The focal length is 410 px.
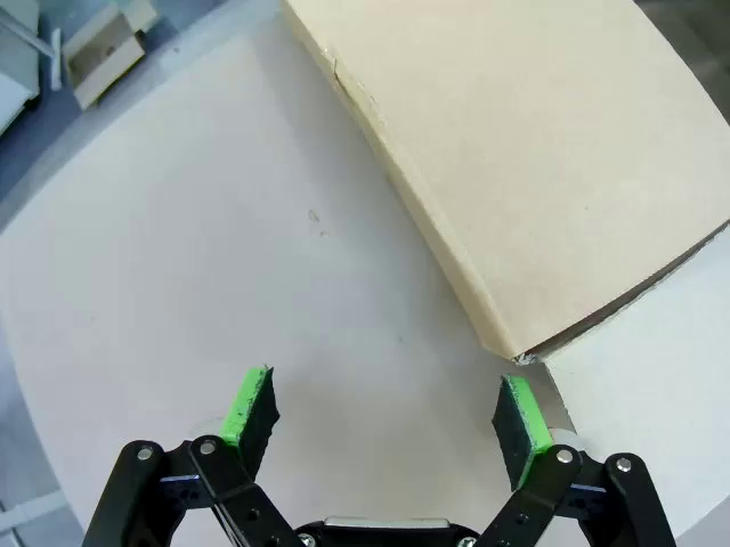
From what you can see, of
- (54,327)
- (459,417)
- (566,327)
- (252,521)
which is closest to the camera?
(252,521)

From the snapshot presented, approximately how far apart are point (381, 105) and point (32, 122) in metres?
1.810

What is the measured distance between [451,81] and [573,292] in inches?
3.56

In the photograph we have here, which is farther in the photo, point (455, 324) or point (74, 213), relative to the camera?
point (74, 213)

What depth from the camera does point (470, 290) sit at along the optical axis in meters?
0.141

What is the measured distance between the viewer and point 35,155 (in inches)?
45.80

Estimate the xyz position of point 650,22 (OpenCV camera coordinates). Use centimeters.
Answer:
(13.7, -12.4, 13.6)

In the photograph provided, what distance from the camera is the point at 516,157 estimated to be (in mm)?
138

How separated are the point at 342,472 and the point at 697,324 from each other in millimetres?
208

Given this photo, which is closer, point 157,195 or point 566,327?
point 566,327

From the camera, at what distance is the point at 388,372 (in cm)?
23.9

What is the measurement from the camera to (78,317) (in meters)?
0.275

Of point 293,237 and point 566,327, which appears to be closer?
point 566,327

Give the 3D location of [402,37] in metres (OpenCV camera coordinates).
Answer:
(0.015, -0.099, 0.149)

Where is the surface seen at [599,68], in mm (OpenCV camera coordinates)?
(97, -88, 138)

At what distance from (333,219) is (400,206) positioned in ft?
0.138

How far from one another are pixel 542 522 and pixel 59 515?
1.372ft

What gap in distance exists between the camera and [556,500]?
0.255 feet

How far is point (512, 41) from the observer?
0.470 ft

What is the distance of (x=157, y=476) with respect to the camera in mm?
86

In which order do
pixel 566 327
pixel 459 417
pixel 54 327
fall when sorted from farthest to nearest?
pixel 54 327 > pixel 459 417 > pixel 566 327

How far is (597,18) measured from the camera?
0.460ft

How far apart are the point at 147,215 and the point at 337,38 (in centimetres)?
19.9
